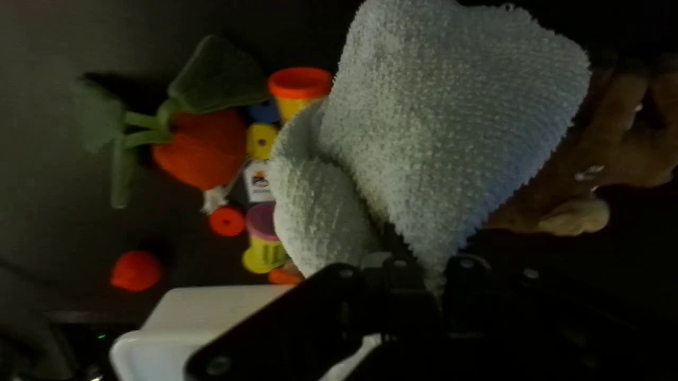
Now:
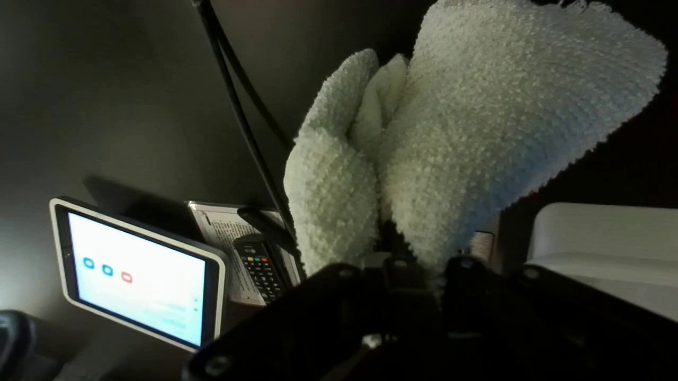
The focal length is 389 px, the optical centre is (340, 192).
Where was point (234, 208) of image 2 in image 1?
out of view
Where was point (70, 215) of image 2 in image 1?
out of view
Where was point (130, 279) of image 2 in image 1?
out of view
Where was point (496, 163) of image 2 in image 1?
moved
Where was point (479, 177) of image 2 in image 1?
moved
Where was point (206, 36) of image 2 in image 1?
out of view
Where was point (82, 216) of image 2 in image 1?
out of view
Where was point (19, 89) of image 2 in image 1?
out of view
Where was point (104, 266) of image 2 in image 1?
out of view
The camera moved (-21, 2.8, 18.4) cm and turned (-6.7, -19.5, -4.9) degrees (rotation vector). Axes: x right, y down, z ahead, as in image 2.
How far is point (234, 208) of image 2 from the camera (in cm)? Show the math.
Same point in image 1: out of view, so can't triangulate
Depth by eye ≈ 47.1 cm
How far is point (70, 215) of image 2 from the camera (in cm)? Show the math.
Same point in image 1: out of view, so can't triangulate
Depth by eye ≈ 53.7 cm
